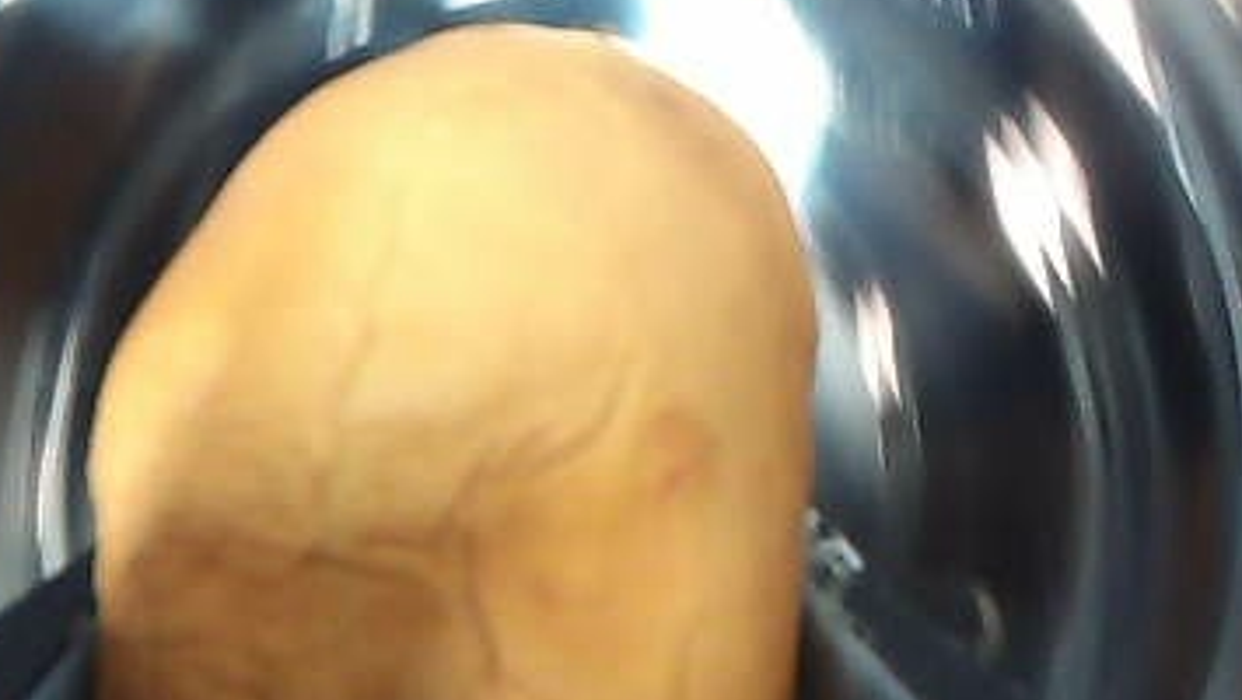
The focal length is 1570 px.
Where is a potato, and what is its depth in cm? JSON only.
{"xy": [446, 565], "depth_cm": 9.3}
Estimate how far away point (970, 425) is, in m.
0.25
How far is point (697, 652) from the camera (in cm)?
9.7
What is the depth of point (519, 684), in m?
0.09
